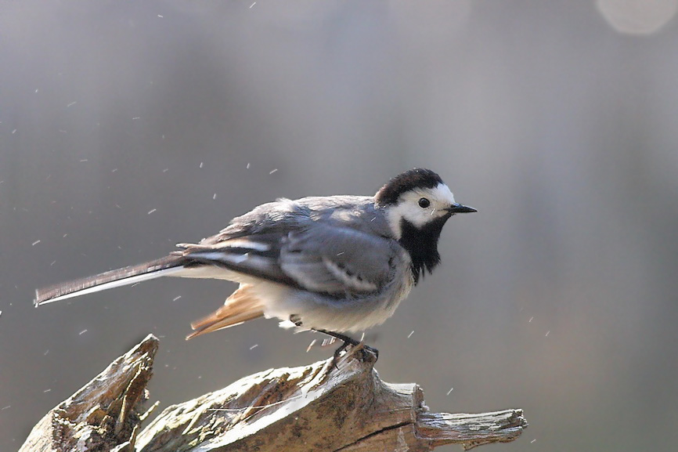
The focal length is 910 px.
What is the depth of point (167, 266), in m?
0.336
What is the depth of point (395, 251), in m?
0.363
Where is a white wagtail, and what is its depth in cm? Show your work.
Position in the image: (308, 259)
Edges: (35, 303), (474, 209)
Apparent span = √((474 - 35)² + (303 - 209)²) = 449 px
Real span ≈ 17.5 cm
Distance = focal length · real span / apparent span = 910 · 17.5 / 449 = 35.5 cm
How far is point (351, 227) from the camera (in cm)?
36.1
